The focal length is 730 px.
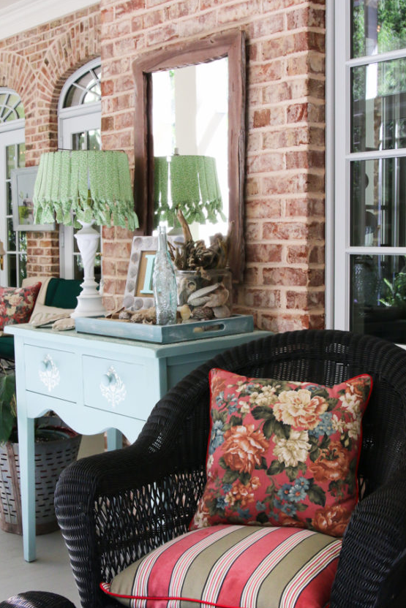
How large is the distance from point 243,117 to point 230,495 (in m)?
1.44

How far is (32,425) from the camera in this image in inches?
117

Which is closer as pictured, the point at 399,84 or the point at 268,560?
the point at 268,560

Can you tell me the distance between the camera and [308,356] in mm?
2113

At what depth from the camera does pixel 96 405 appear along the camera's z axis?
8.33 ft

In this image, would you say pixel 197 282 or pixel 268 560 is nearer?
pixel 268 560

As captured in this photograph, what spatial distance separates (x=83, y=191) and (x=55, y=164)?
5.9 inches

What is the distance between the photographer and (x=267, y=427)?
187 centimetres

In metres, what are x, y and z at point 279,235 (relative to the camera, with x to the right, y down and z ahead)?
(0.27, -0.24, 2.62)

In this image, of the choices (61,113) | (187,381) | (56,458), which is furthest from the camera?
(61,113)

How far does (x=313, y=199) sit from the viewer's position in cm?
252

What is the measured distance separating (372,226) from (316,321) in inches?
15.0

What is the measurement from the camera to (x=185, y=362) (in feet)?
7.88

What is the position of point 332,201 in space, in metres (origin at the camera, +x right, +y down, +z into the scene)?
(0.45, -0.36, 2.55)

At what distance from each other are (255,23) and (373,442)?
1577mm

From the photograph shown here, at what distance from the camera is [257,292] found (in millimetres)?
2728

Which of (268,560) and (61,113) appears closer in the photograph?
(268,560)

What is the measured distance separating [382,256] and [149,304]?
2.93ft

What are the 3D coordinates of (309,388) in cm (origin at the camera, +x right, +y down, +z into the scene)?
(28, 22, 192)

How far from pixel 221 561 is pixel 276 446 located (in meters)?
0.35

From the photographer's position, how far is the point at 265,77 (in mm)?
2626

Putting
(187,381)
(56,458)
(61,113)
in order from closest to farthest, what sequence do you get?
(187,381) < (56,458) < (61,113)

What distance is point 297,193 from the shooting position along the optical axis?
2536mm
